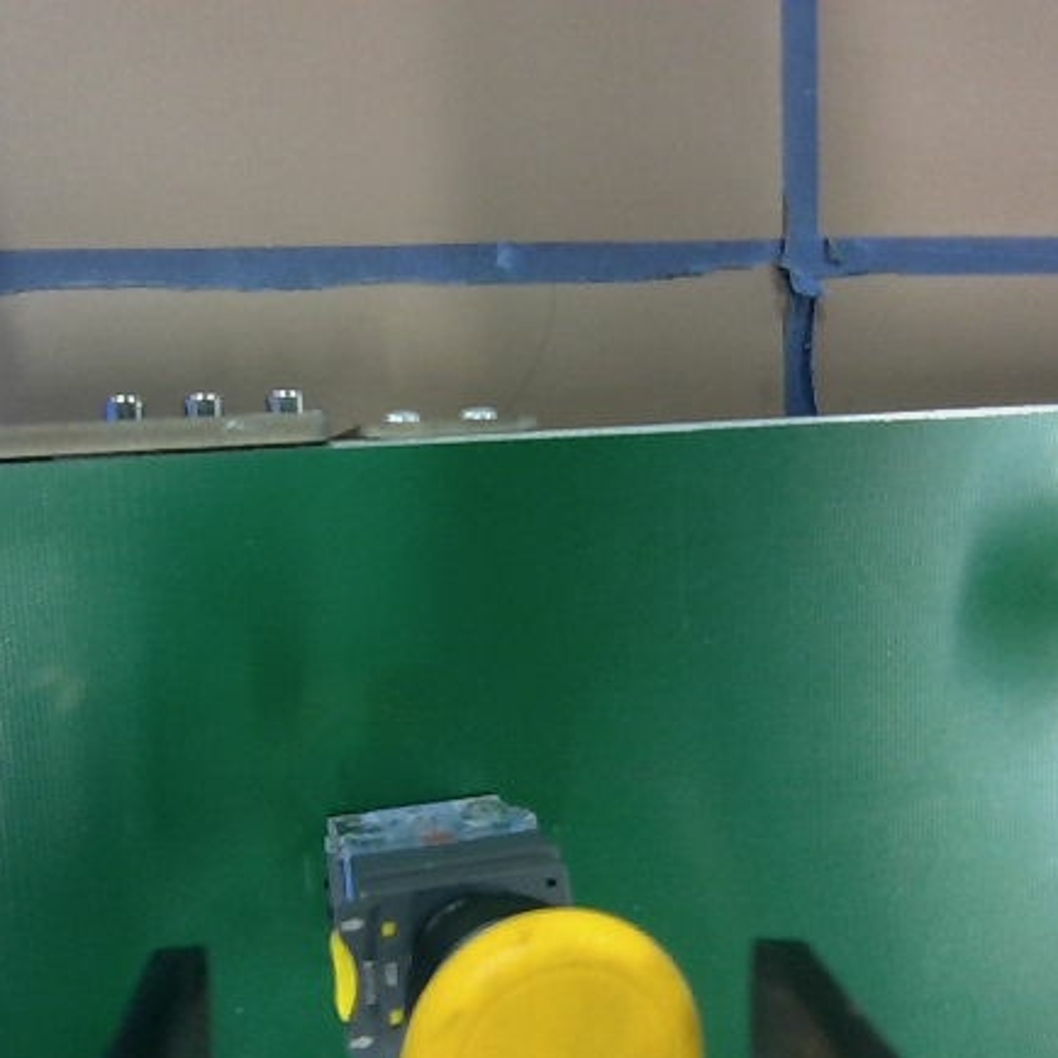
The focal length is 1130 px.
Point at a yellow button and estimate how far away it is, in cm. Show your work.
Position in the image: (552, 1049)
Edges: (405, 1038), (700, 1038)
Span in the image = 700 − 405 = 295 px
Physical span ≈ 3.9 cm
Distance from the camera = focal length × physical span ÷ span in the image = 1130 × 3.9 ÷ 295 = 14.9 cm
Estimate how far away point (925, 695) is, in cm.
22.7
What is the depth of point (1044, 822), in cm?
23.3
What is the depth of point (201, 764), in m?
0.197
